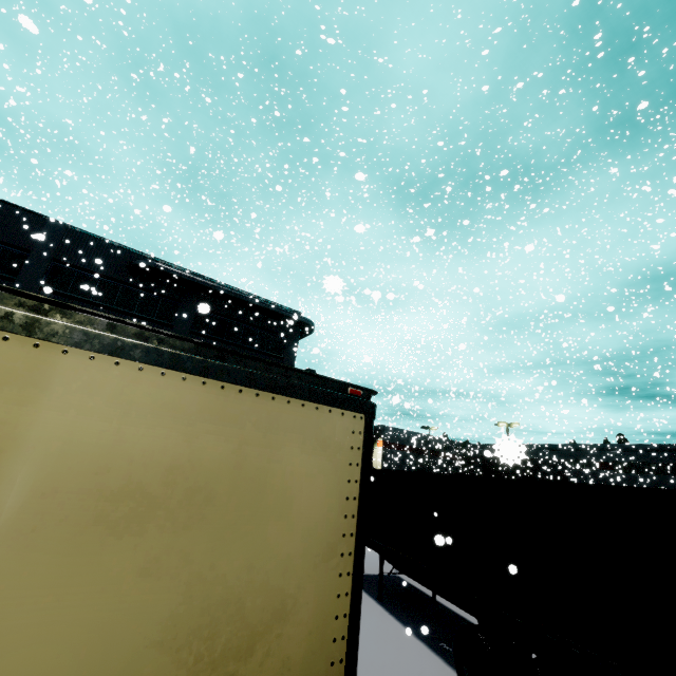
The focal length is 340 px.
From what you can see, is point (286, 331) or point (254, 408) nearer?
point (254, 408)

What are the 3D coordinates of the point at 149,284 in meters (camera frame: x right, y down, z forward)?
(-12.26, -3.47, 21.98)

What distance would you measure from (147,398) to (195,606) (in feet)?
3.81

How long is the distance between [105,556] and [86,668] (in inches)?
17.6

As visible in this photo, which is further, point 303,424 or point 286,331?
point 286,331

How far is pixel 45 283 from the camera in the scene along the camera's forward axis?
1903 centimetres

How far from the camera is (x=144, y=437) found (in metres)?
1.89

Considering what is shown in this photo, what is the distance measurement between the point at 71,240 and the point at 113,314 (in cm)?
497

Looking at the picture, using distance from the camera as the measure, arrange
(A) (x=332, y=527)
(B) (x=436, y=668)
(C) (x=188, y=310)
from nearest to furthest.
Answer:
(A) (x=332, y=527) → (B) (x=436, y=668) → (C) (x=188, y=310)

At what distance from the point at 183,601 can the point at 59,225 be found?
82.2 feet

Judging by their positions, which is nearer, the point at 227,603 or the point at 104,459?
the point at 104,459

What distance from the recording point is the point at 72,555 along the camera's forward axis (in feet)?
5.28

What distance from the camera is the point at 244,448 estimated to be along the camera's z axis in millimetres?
2182

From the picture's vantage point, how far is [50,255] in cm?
1919

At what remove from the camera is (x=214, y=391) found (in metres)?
2.17

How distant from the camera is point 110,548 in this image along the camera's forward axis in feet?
5.55

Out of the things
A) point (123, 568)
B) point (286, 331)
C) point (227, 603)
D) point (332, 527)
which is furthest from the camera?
point (286, 331)

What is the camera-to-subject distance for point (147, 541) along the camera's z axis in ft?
5.85

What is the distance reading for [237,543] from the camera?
2.02 meters

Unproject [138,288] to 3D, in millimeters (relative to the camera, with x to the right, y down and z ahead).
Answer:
(-12702, -3133, 21562)

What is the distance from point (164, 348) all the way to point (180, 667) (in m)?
1.68

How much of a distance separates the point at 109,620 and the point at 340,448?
156 cm

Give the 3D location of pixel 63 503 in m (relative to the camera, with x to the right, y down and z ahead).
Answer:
(-1.33, 0.80, 1.64)
